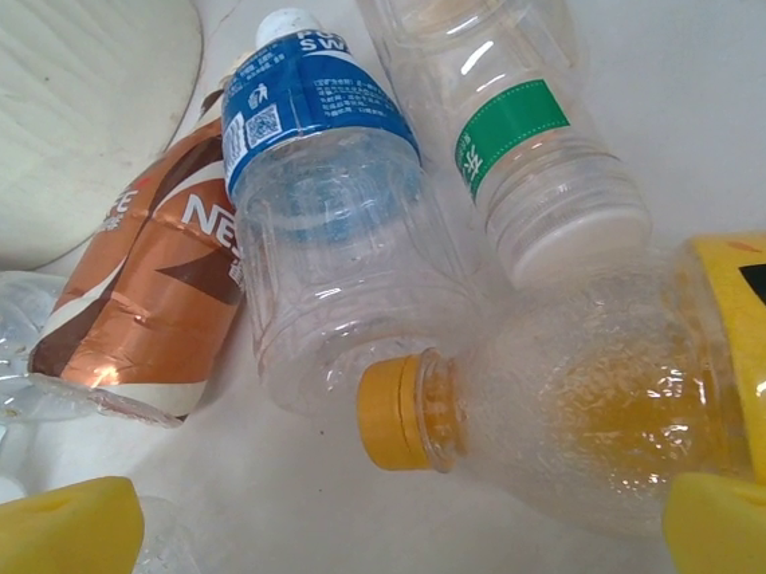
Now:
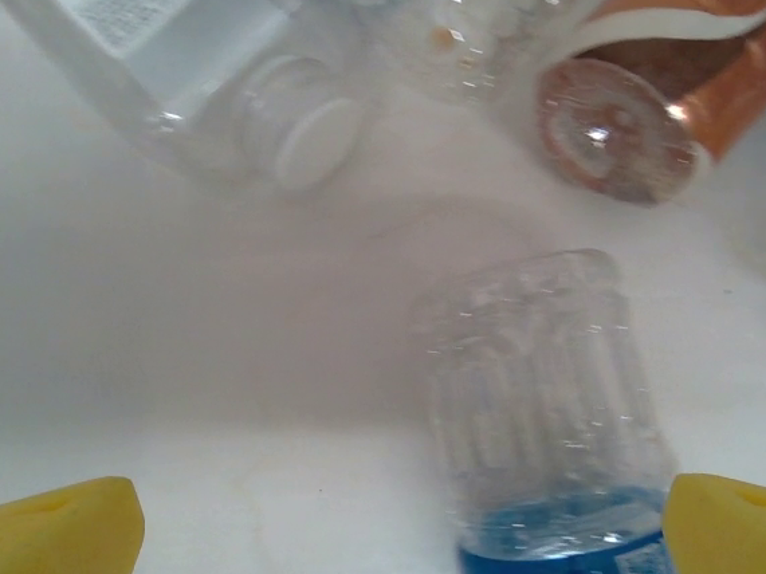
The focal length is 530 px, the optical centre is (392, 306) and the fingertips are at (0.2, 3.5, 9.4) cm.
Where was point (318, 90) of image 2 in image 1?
out of view
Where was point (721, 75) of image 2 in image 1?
[88, 334]
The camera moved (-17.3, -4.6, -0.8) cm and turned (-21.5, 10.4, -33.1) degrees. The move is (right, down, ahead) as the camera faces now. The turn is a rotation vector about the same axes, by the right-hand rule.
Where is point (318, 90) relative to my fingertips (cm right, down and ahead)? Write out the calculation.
In image 1: out of view, so can't triangulate
Depth ≈ 17.0 cm
Right of the camera = (x - centre x) · depth / focal length = (318 - 392) · 17.0 / 530 = -2.4 cm
Down from the camera = (y - centre y) · depth / focal length = (90 - 306) · 17.0 / 530 = -6.9 cm
Offset = (right, down, depth) - fingertips = (-2.4, -6.9, 17.0) - (0.2, 3.5, 9.4) = (-2.6, -10.4, 7.6) cm
If I closed now, would that point be between the fingertips? no
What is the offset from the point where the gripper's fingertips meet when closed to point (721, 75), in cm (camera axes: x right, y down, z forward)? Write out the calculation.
In image 1: (88, 334)
Lens distortion: small
Corrected for the turn = (88, 334) rotated by (21.5, -10.4, 33.1) degrees = (7, -130)
Shift in x = 7 - 721 = -714 px
Pixels from centre = 7 - 392 = -385 px
Depth = (focal length · move right - pixels from centre · move ahead) / shift = (530 · (-17.3) - (-385) · (-0.8)) / (-714) = (-9169 - 308) / (-714) = -9477 / (-714) = 13.3 cm
Right of the camera ≈ 8.4 cm
Down from the camera ≈ -5.9 cm
Offset = (right, down, depth) - fingertips = (8.4, -5.9, 13.3) - (0.2, 3.5, 9.4) = (8.2, -9.4, 3.9) cm
If I closed now, would that point be between the fingertips? no
